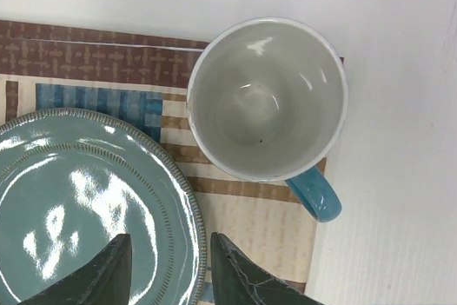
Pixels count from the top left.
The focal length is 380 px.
Question: If the image were cropped to keep only x < width / 2, would the teal plate at x=66, y=181 be cut out?
Answer: No.

Question: Sharing only one half of the picture, left or right, which half would mostly show the blue handle?
Answer: Right.

Question: To push the blue handle off the nearer of the photo's left and right edges, which side of it do I poke, right or left?
Answer: Left.

